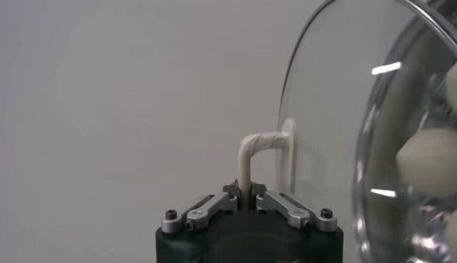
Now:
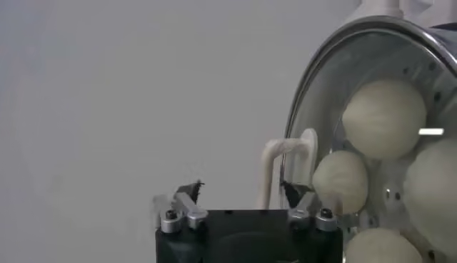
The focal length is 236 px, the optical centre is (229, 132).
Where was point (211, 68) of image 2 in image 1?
[284, 61]
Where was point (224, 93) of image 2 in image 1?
[294, 86]
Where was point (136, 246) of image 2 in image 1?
hidden
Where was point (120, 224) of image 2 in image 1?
[181, 199]
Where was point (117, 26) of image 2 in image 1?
[203, 20]
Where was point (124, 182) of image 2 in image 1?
[190, 160]
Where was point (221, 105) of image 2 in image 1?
[290, 97]
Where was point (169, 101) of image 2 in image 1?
[241, 89]
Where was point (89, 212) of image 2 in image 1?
[156, 183]
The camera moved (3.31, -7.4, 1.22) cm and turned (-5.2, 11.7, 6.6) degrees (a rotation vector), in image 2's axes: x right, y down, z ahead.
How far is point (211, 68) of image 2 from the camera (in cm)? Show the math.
Match in image 1: (284, 61)
Lens distortion: small
Without the rotation = (284, 61) rotated by (5.2, -11.7, -6.6) degrees = (226, 36)
Shift in y = 36 − 68 = -32 px
Pixels from centre = 36 − 132 = -96 px
Depth = (focal length × move down − pixels from centre × move ahead) / shift = (236 × (-7.4) − (-96) × 1.22) / (-32) = (-1746.4 − (-117.12)) / (-32) = -1629.28 / (-32) = 50.9 cm
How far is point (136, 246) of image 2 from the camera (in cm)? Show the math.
Match in image 1: hidden, so can't triangulate
Depth by eye ≈ 49.5 cm
